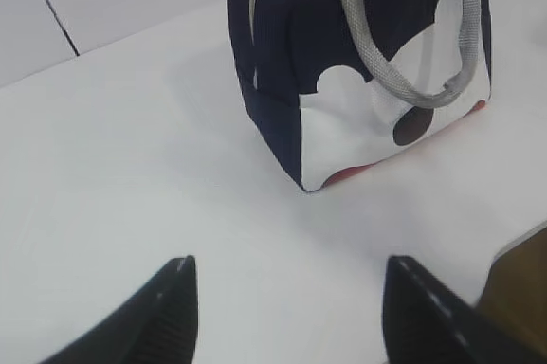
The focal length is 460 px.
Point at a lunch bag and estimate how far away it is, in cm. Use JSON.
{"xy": [355, 58], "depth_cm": 34.4}
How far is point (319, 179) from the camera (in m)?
0.42
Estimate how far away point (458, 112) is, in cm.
44.8
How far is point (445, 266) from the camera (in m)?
0.38
